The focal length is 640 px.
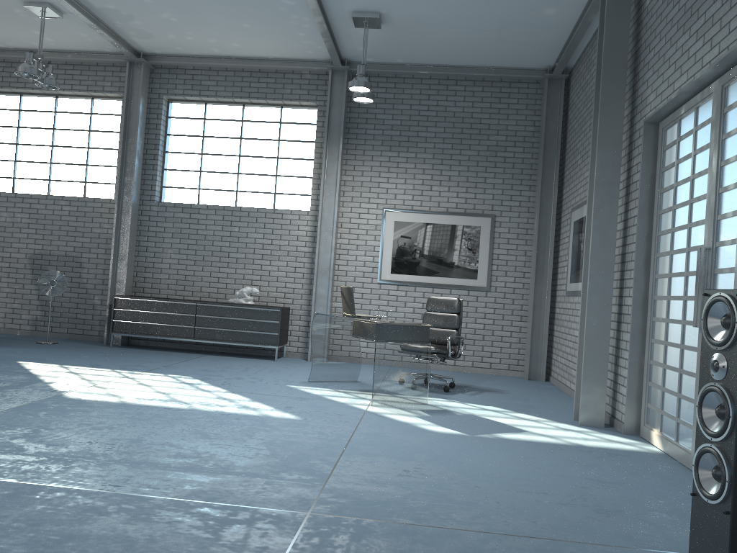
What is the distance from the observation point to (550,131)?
26.9ft

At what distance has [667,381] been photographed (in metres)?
4.53

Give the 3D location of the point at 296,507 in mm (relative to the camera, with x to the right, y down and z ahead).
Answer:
(-316, 1022, 2818)

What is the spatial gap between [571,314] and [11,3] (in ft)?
24.1

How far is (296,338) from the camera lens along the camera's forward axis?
866cm

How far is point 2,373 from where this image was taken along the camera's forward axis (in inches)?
226

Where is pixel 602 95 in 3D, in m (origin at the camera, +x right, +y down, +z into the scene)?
(1.95, -1.51, 5.32)

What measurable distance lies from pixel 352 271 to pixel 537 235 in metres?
2.48

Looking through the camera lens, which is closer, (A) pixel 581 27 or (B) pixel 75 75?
(A) pixel 581 27

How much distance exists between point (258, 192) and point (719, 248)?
6367 millimetres

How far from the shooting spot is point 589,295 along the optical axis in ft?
17.3

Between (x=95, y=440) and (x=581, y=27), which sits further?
(x=581, y=27)

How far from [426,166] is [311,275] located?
2134 mm

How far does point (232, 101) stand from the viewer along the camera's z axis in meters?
8.97

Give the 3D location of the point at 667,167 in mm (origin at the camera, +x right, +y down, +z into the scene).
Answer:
(2255, -822, 4814)

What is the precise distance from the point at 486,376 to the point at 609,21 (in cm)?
448

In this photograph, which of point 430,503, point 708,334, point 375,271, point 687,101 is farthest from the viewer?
point 375,271

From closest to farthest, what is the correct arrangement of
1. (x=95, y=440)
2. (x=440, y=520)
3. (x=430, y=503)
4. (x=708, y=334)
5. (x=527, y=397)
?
1. (x=708, y=334)
2. (x=440, y=520)
3. (x=430, y=503)
4. (x=95, y=440)
5. (x=527, y=397)

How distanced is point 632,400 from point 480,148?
174 inches

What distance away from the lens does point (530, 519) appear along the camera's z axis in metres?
2.89

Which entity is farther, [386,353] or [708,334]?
[386,353]

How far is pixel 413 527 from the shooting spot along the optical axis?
268 centimetres

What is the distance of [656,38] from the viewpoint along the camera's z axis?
193 inches
